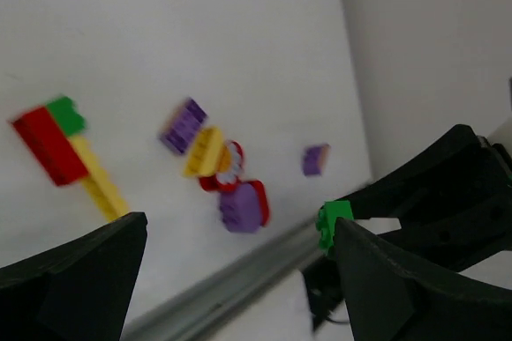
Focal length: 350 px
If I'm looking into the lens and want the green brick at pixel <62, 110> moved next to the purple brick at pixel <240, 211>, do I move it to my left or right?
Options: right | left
left
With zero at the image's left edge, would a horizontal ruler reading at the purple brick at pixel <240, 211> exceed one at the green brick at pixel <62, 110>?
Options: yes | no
yes
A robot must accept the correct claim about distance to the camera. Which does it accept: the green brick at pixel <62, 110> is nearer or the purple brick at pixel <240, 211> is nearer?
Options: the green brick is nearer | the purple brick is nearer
the green brick is nearer
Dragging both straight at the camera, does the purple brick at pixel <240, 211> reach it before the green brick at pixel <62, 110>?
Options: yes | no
no
